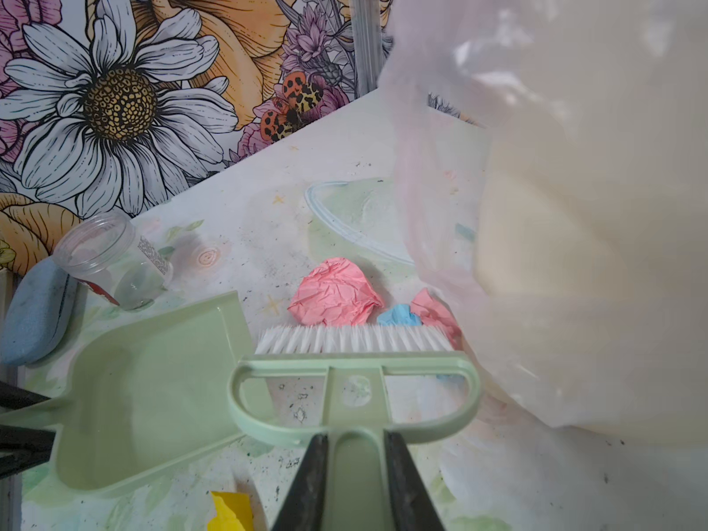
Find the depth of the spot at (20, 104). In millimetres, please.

395mm

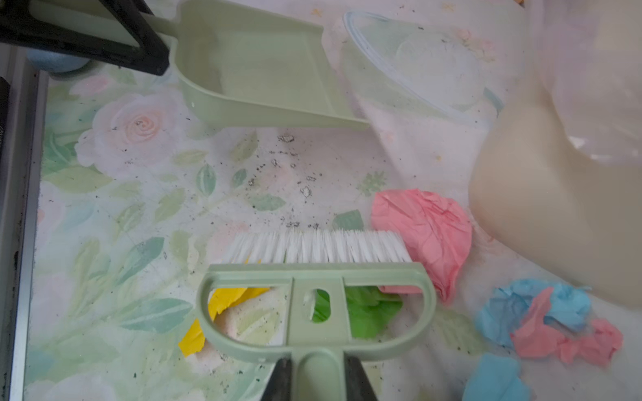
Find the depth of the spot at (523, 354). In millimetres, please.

197mm

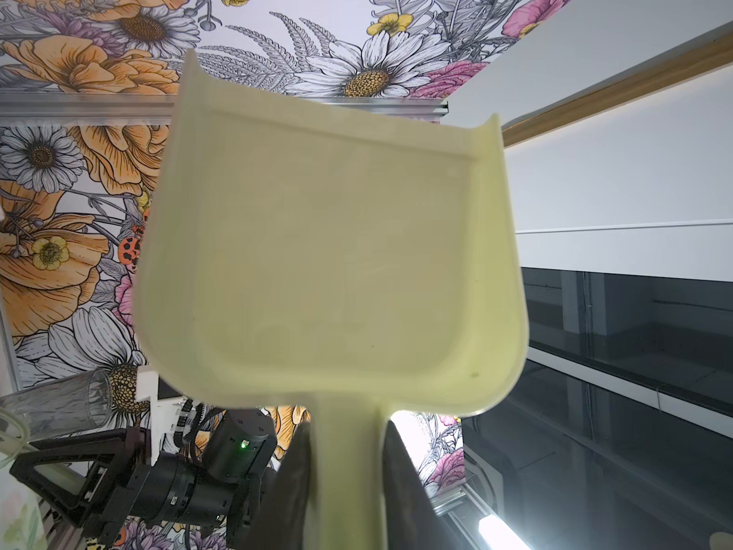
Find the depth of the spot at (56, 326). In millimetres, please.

558mm

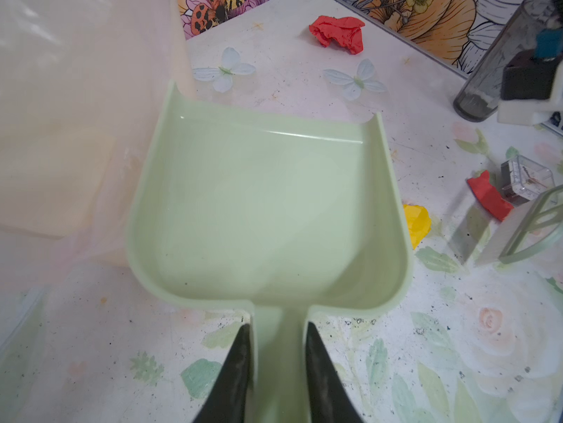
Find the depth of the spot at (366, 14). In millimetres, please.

552mm

